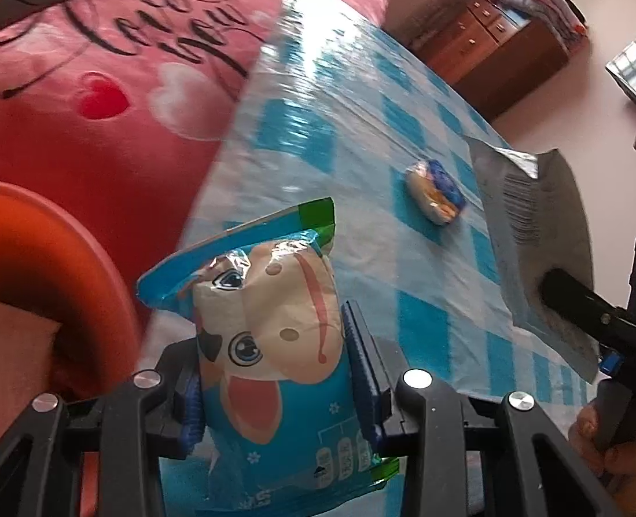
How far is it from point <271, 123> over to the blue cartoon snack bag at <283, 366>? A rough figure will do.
0.17 m
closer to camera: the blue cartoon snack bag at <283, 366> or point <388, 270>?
the blue cartoon snack bag at <283, 366>
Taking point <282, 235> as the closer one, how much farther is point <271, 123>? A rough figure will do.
0.10 m
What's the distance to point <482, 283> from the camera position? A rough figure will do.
0.29 m
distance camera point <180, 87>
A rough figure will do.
0.29 m
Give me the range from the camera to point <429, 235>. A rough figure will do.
0.27 m
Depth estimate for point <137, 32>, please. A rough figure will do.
0.30 m
